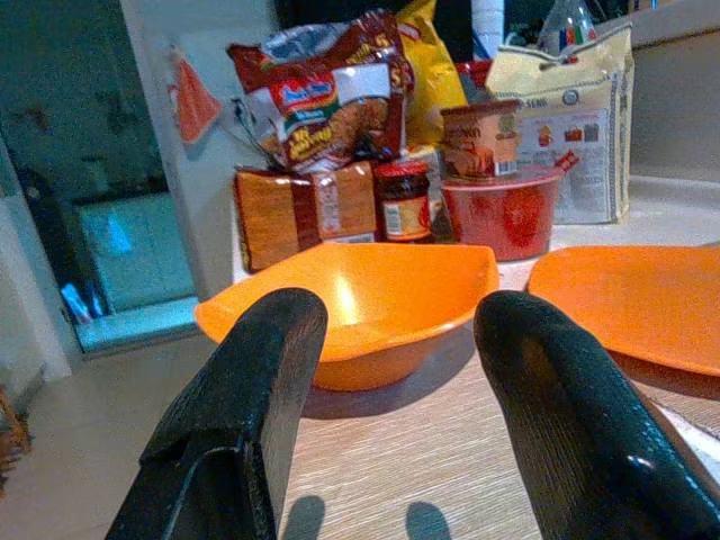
**Say the depth of the bowl @ column 371, row 304. Use centimeters.**
Around 37.6cm.

**what is distance of the spot at pixel column 286, row 174 to the camera
Use centimeters.**
Roughly 53.4cm from the viewpoint.

